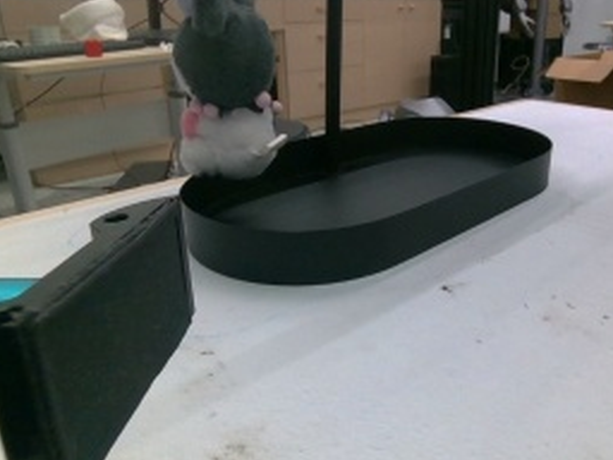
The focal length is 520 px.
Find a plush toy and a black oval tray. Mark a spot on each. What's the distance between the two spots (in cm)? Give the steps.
Plush toy: at (226, 56), depth ≈ 29.1 cm
Black oval tray: at (362, 197), depth ≈ 37.6 cm
Gap in the image plane ≈ 10.8 cm
Depth gap = 37.6 - 29.1 = 8.5 cm
Straight-line distance = √(gap in the image plane² + depth gap²) = √(10.8² + 8.5²) = 13.7 cm
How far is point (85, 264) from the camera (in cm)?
6.7
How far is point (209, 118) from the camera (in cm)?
30.9
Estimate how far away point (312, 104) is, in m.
3.036
